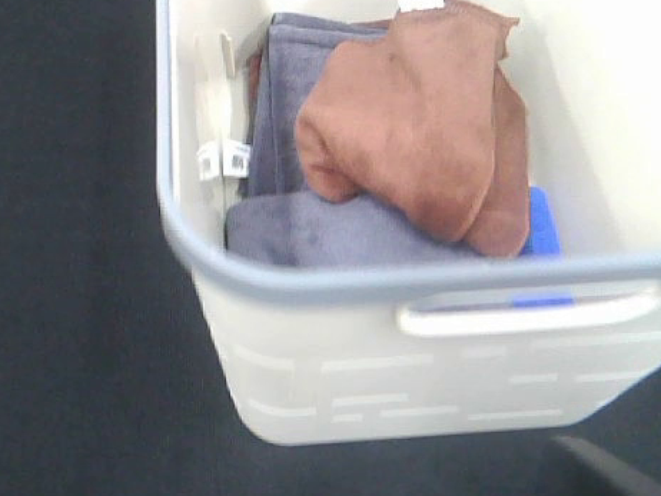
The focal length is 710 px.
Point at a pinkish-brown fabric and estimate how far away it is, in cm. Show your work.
Location: (409, 117)
Edge pixels: (296, 127), (524, 127)
Apparent span = 524 - 296 = 228 px
Real span ~ 13.3 cm
Depth = focal length * real span / apparent span = 710 * 13.3 / 228 = 41.4 cm
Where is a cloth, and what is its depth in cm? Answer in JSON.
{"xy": [295, 229], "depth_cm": 43.5}
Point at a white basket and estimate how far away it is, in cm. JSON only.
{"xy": [415, 350], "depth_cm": 29.3}
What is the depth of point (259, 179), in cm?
48.0
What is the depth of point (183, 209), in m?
0.247
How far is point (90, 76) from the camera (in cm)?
56.6
